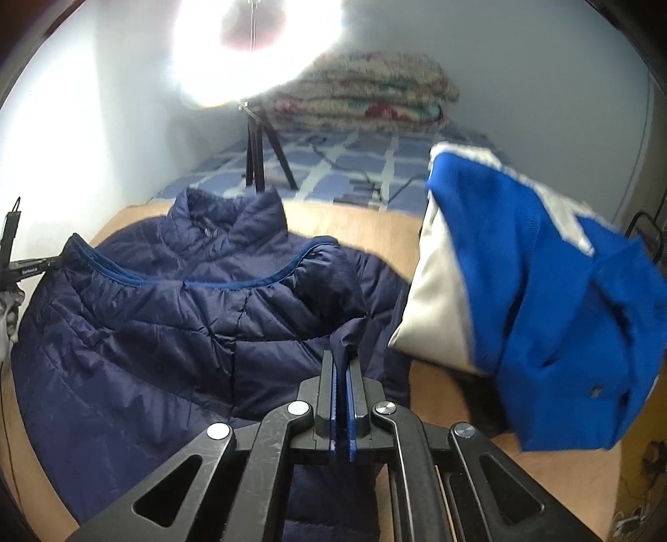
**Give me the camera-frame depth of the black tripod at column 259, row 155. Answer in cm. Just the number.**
42

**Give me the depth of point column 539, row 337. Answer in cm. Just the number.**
12

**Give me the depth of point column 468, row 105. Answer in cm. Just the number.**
92

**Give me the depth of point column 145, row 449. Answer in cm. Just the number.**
13

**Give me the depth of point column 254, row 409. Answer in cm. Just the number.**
17

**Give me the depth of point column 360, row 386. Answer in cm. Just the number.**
9

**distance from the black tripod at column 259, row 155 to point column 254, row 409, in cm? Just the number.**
43

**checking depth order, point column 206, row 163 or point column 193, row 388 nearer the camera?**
point column 193, row 388

